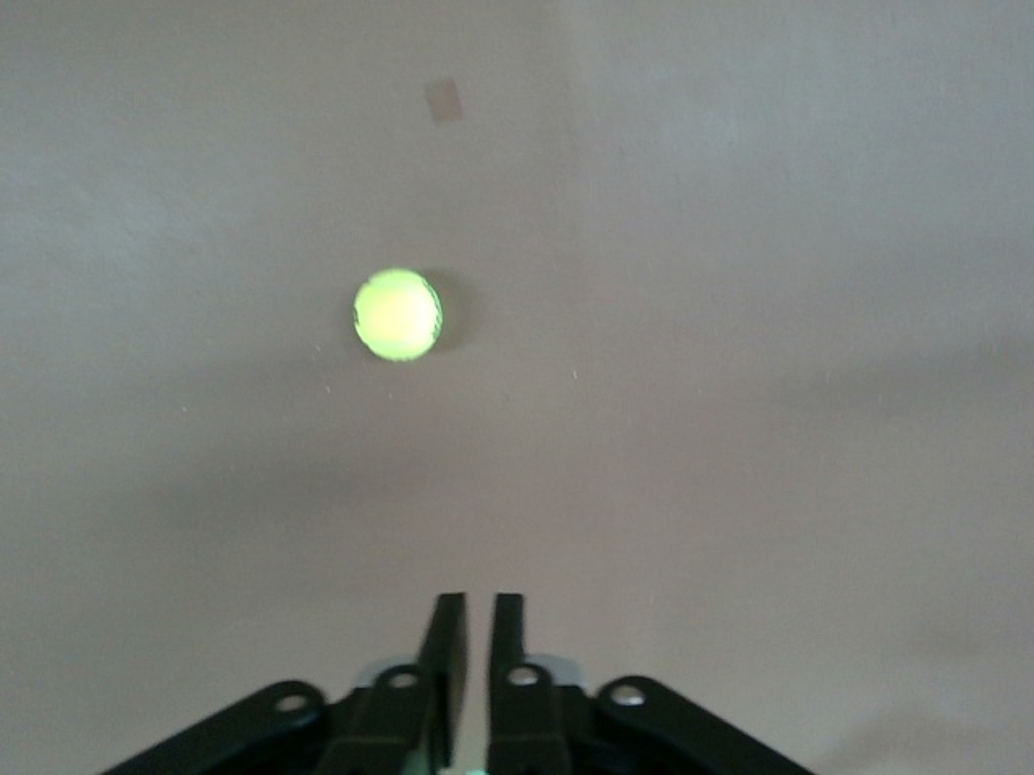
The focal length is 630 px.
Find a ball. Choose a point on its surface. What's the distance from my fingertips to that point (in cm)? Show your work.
Where the fingertips would meet: at (482, 631), depth ~ 16.4 cm
Ball: at (398, 317), depth ~ 47.6 cm
Ahead = object depth - fingertip depth = 47.6 - 16.4 = 31.2 cm
Right of the fingertips ~ -8.4 cm
Down from the fingertips ~ -12.1 cm
Straight-line distance = sqrt(ahead**2 + right**2 + down**2) = sqrt(31.2**2 + (-8.4)**2 + (-12.1)**2) = 34.5 cm
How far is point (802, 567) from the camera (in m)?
0.589
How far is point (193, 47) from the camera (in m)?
0.469
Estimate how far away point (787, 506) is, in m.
0.573
